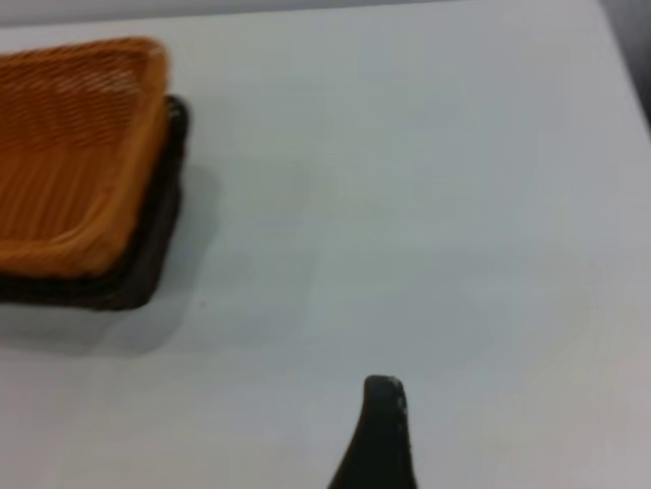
For this photo, is the point at <296, 127> or the point at <74, 248> closer to the camera?
A: the point at <74, 248>
B: the point at <296, 127>
A: the point at <74, 248>
For this photo, is the point at <150, 442> or the point at <253, 215> closer to the camera?
A: the point at <253, 215>
B: the point at <150, 442>
B: the point at <150, 442>
For this photo, is the point at <22, 392> or the point at <289, 68> closer to the camera?
A: the point at <289, 68>
B: the point at <22, 392>
B: the point at <22, 392>
Tell me how far into the scene the point at <104, 409> sits, measured from the camera.
A: 49.7 cm
B: 14.2 cm
C: 92.9 cm
D: 26.5 cm
A: 49.7 cm
Any idea how far the point at <296, 127> is from the point at <74, 248>?
A: 6.7 cm
B: 3.1 cm
C: 30.6 cm
D: 14.3 cm
C: 30.6 cm
